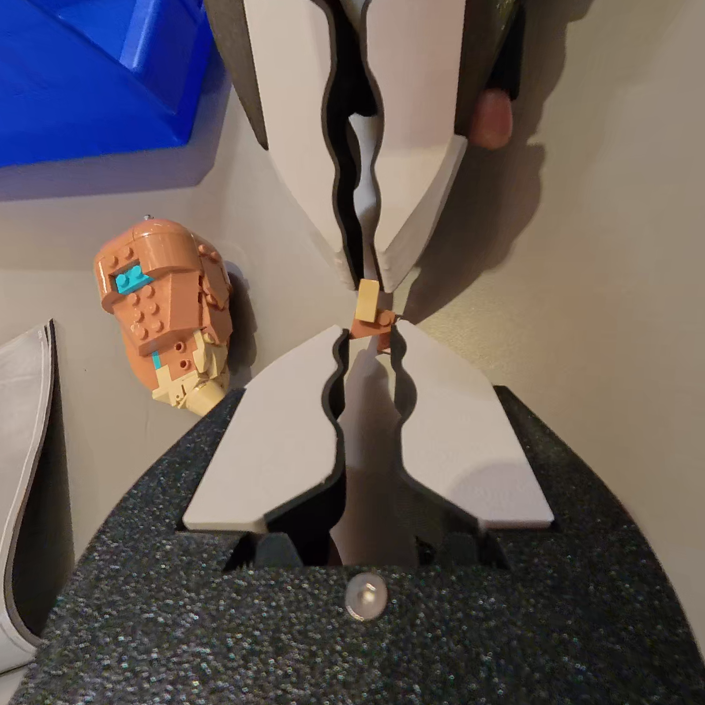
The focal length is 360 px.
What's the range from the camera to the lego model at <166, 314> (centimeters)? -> 14.9 centimeters.
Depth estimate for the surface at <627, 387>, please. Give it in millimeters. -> 127 millimeters.
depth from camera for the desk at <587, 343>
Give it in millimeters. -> 134 millimeters.
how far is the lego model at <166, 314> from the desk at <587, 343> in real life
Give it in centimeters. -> 16.9 centimeters.
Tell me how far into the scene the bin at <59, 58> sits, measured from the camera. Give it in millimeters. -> 168 millimeters.
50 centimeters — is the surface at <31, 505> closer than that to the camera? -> Yes.
